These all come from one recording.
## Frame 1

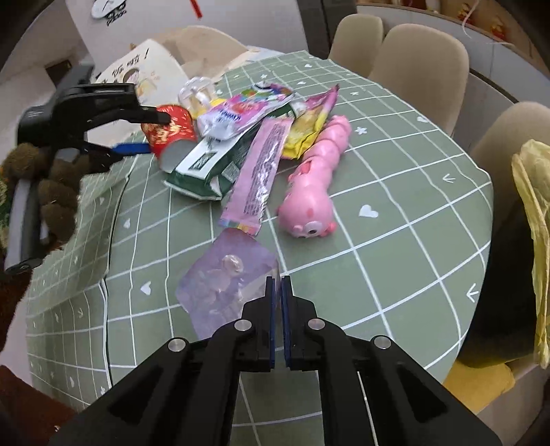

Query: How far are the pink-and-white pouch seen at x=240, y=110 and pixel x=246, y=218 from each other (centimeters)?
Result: roughly 12.3 centimetres
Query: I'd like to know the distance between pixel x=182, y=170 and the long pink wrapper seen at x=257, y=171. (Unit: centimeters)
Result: roughly 7.8 centimetres
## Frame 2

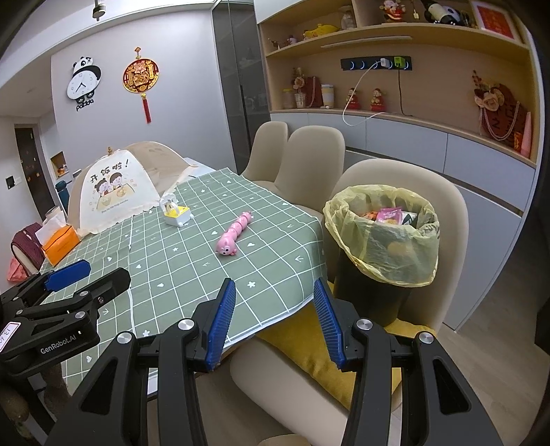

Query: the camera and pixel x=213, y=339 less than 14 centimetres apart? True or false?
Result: true
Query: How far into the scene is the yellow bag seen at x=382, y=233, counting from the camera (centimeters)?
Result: roughly 31.2 centimetres
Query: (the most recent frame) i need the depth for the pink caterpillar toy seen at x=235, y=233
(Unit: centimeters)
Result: roughly 44.1 centimetres
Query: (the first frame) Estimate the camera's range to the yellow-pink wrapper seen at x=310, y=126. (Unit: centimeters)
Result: roughly 18.2 centimetres
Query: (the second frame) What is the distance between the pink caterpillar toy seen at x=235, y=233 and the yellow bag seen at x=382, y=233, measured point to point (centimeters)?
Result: roughly 28.2 centimetres
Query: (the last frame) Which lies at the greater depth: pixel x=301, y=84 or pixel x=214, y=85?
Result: pixel x=214, y=85
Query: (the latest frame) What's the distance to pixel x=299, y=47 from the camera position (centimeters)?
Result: roughly 104.9 centimetres
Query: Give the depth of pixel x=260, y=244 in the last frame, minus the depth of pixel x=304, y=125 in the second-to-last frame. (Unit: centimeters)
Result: 24.9 centimetres
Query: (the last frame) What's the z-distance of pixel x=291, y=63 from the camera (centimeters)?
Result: roughly 136.5 centimetres
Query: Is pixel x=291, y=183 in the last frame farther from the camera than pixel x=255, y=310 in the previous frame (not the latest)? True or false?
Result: true
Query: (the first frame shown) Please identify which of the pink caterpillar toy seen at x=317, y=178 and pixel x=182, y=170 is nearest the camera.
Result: the pink caterpillar toy seen at x=317, y=178
